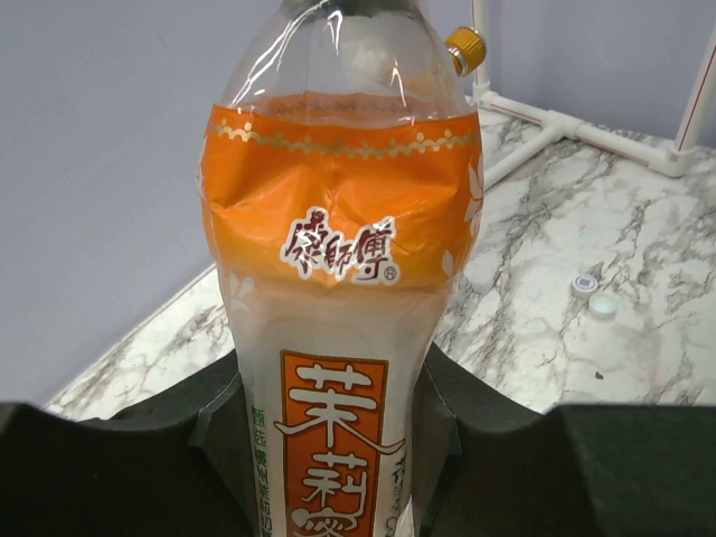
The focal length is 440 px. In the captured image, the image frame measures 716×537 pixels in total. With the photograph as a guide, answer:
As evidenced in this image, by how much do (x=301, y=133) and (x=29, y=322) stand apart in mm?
676

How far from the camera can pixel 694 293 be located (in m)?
0.522

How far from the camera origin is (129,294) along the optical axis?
0.675 meters

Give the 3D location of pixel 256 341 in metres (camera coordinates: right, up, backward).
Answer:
(-0.021, -0.013, -0.087)

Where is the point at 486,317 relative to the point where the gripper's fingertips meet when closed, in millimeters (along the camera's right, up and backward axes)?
(167, -37, -416)

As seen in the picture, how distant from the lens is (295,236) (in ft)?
0.253

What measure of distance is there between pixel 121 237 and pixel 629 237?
0.717 meters

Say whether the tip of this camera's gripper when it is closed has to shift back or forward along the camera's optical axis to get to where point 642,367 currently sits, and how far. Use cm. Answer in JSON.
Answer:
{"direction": "forward", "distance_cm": 33.0}

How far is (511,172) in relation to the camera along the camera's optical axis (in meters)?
0.736

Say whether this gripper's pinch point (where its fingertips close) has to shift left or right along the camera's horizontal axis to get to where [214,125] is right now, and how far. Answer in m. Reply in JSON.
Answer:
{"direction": "left", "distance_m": 0.021}

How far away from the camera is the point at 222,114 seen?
0.081 meters

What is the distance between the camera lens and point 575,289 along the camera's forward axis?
1.817 ft

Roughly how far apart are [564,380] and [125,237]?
0.616 metres

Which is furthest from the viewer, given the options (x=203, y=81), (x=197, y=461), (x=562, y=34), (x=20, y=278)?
(x=562, y=34)

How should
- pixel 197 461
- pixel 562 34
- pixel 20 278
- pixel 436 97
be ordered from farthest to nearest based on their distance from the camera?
pixel 562 34 → pixel 20 278 → pixel 436 97 → pixel 197 461

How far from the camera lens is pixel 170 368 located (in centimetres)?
62.6

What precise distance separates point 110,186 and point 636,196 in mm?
750

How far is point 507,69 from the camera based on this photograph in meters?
0.876

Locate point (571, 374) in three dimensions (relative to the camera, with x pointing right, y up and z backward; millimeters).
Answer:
(237, -113, -492)

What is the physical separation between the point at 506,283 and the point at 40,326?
0.641 m

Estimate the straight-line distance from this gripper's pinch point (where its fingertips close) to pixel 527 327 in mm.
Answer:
451

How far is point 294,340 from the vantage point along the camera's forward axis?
0.276 ft

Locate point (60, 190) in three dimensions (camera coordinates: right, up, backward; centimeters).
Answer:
(-38.3, 10.6, -55.3)

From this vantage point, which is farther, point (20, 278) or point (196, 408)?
point (20, 278)

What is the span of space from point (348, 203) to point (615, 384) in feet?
1.648

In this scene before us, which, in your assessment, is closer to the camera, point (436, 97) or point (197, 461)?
point (197, 461)
